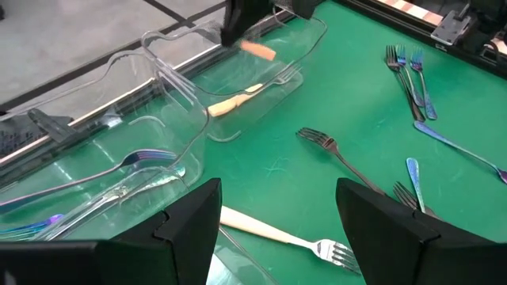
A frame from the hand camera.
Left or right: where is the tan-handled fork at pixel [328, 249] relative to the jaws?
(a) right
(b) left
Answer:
a
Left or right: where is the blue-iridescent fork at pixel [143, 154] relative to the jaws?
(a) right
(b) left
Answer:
b
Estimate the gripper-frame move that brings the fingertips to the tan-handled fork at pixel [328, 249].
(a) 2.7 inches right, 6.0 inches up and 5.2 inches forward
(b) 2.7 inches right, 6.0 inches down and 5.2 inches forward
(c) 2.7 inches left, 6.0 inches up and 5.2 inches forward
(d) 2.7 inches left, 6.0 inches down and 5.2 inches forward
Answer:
b
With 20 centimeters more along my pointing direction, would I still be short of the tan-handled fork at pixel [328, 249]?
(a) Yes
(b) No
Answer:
b
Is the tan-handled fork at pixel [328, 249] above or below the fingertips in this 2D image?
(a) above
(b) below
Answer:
b
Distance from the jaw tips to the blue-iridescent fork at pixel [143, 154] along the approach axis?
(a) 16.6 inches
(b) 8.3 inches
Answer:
b
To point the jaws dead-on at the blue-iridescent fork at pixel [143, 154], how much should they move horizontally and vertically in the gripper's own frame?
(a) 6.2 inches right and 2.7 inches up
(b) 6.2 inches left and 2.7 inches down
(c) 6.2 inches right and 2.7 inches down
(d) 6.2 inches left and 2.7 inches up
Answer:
b
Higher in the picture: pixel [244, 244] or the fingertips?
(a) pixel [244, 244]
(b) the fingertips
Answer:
b
